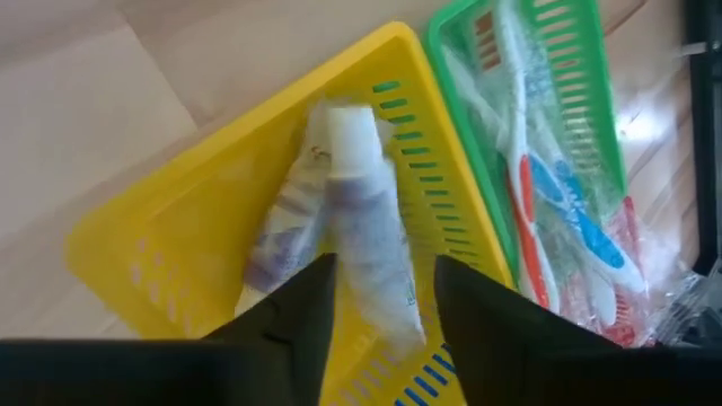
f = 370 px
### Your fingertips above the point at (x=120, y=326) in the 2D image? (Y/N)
Y.

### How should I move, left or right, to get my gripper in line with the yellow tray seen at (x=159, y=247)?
The answer is left.

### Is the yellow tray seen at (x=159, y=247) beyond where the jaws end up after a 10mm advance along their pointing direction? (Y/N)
Y

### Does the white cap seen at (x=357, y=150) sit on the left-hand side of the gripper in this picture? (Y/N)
Y

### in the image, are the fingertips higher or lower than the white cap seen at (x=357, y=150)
The fingertips are lower in the image.

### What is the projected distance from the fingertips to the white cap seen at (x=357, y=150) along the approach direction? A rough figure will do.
About 3cm along the axis.

